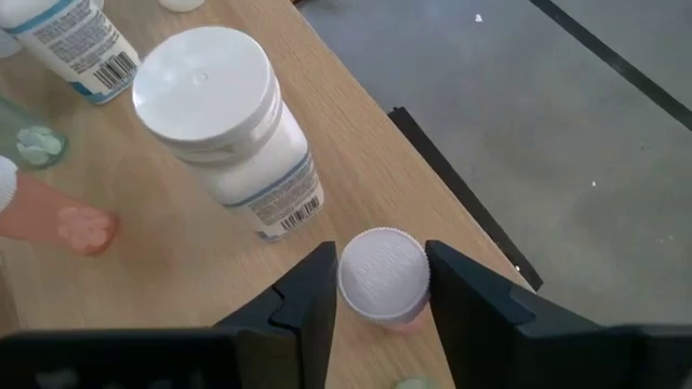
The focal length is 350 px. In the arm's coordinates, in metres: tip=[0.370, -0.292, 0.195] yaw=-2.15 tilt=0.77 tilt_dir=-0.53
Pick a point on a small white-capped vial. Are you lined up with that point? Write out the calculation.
Small white-capped vial: pixel (383, 275)
Spot straight below the gripper: (386, 254)
Gap right in the image: about -0.001 m
Gap up in the image: about -0.009 m
Image right, in the arm's axes = (cos(yaw), sin(yaw)) = (cos(-2.15), sin(-2.15)) = (-0.547, -0.837)
Image up, in the arm's axes = (-sin(yaw), cos(yaw)) = (0.837, -0.547)
Move = gap right * image right + gap up * image up = -0.001 * (-0.547, -0.837) + (-0.009) * (0.837, -0.547) = (-0.007, 0.006) m
Target = tip + move = (0.370, -0.292) + (-0.007, 0.006) = (0.363, -0.286) m
Distance to move = sqrt((-0.007)^2 + 0.006^2) = 0.009 m
Lined up (within 0.02 m)? 0.009 < 0.02, so yes
